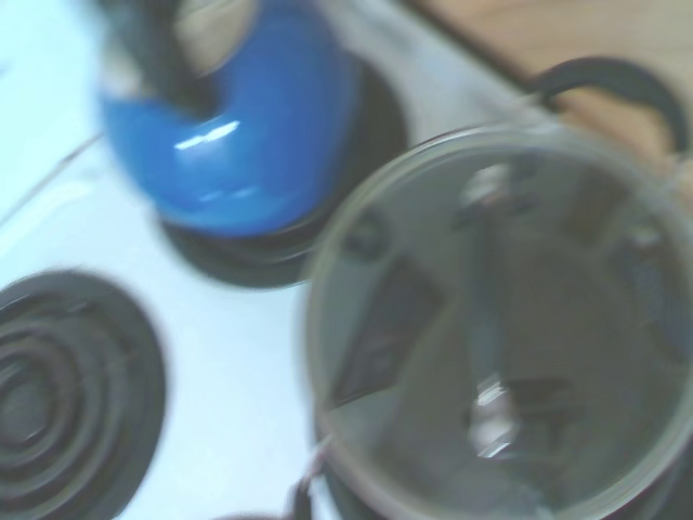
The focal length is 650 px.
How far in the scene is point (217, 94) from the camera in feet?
1.061

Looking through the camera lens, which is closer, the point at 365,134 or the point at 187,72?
the point at 187,72

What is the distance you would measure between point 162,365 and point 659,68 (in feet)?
1.226

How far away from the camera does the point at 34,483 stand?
1.364ft

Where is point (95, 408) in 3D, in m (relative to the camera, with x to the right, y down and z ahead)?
(-0.169, 0.094, 0.425)

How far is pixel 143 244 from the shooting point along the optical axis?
1.511ft

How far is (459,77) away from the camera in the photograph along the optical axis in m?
0.449

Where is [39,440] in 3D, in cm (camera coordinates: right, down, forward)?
(-20.4, 11.4, 42.4)

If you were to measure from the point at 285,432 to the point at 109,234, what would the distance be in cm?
19.4

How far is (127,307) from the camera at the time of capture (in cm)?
44.7

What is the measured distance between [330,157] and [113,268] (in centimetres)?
18.3

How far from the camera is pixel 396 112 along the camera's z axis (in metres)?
0.448

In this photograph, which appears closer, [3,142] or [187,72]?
[187,72]

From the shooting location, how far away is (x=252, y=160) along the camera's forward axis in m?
0.350

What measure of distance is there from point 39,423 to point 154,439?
3.11 inches

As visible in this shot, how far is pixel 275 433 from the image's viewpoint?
40.5 cm
